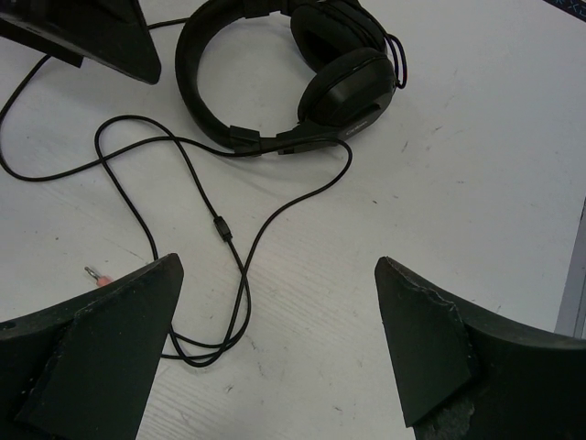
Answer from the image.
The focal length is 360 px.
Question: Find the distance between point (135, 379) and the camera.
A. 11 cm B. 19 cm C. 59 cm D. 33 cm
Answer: A

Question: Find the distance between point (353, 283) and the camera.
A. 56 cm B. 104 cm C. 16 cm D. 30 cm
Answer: D

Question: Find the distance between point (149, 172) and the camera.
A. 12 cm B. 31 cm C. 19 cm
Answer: B

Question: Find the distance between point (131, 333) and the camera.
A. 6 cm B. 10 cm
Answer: B

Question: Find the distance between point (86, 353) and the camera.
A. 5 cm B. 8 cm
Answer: B

